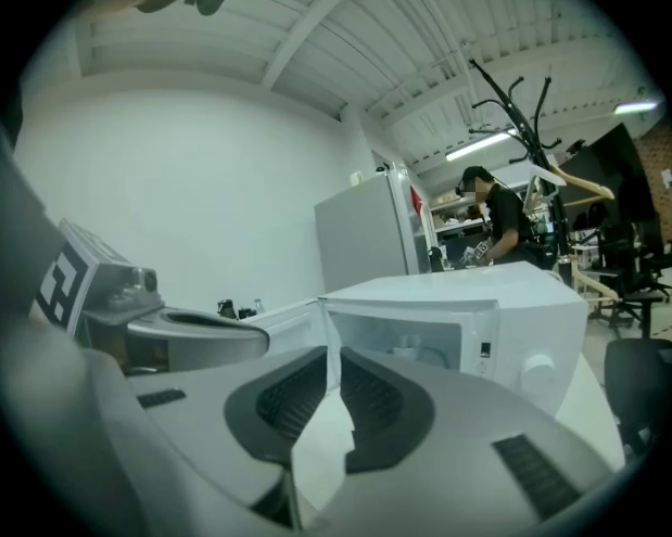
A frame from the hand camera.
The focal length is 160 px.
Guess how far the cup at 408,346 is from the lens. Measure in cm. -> 32.6 cm
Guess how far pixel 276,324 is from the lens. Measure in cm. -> 29.4 cm
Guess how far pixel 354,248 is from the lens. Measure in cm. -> 84.9 cm
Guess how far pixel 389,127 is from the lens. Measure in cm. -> 168.8 cm
